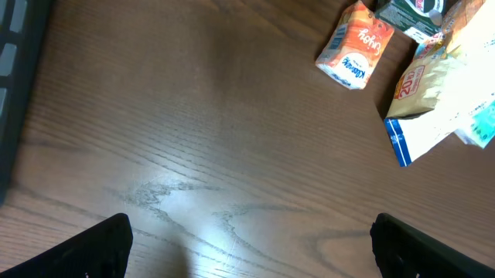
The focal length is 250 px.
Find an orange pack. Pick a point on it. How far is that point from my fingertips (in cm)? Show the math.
Where the fingertips would meet: pixel (246, 228), depth ~ 9.5 cm
Orange pack: pixel (348, 59), depth ~ 24.6 cm
Ahead = object depth - fingertip depth = 24.6 - 9.5 = 15.1 cm
Right of the fingertips ~ 9.9 cm
Down from the fingertips ~ -11.3 cm
Straight-line distance = sqrt(ahead**2 + right**2 + down**2) = sqrt(15.1**2 + 9.9**2 + (-11.3)**2) = 21.3 cm
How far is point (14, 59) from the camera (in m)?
0.203
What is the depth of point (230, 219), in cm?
29.0
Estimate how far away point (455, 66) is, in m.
0.249
